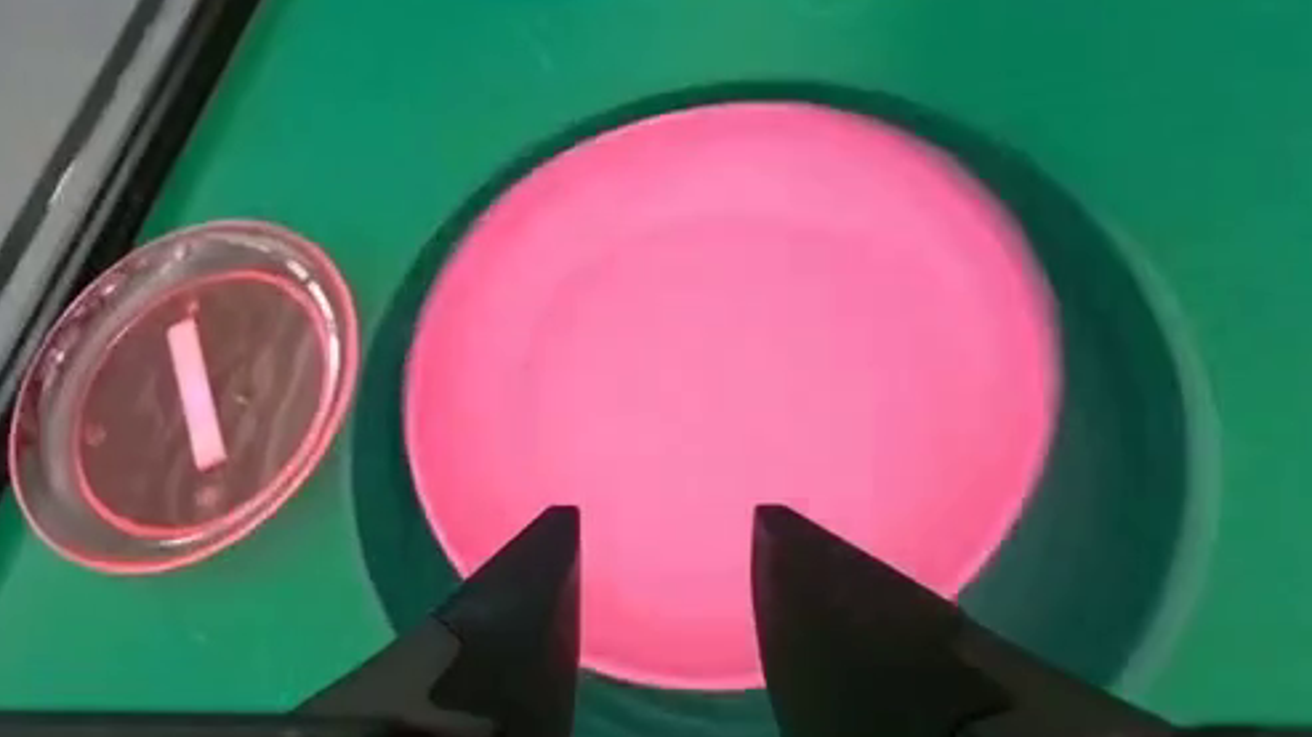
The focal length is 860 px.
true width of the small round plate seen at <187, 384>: 160 millimetres
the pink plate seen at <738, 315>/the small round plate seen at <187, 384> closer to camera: The pink plate
